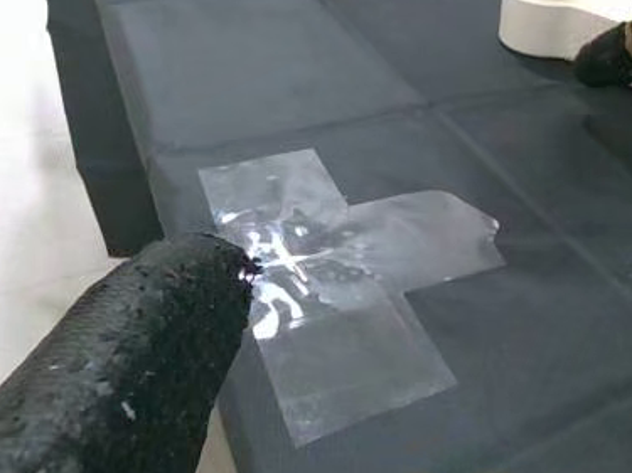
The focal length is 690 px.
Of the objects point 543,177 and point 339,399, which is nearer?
point 339,399

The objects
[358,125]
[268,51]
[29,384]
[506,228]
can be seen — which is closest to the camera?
[29,384]

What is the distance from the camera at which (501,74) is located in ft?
1.28

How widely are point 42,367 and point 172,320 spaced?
14mm

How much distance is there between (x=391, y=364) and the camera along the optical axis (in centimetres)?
22.3

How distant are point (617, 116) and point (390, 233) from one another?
16.4 cm

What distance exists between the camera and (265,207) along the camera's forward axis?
0.29 m

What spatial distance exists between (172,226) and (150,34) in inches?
7.46

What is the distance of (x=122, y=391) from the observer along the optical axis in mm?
68

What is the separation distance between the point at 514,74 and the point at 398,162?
0.398 feet

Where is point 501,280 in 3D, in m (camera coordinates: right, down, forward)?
(0.070, 0.017, 0.254)

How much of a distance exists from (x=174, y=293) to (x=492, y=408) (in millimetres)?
153

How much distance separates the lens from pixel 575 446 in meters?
0.20

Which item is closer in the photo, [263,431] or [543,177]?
[263,431]

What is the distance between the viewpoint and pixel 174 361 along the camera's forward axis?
0.257 feet

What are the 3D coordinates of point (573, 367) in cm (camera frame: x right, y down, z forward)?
(8.4, 4.3, 21.9)

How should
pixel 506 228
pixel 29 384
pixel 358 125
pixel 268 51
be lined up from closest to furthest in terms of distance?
pixel 29 384, pixel 506 228, pixel 358 125, pixel 268 51

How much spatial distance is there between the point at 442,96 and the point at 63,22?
1.855ft

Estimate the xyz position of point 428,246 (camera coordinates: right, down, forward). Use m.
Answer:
(0.045, 0.004, 0.270)

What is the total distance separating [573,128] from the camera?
340 millimetres

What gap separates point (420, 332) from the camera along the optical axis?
234 mm

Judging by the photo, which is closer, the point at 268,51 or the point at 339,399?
the point at 339,399

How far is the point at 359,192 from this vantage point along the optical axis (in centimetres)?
30.0
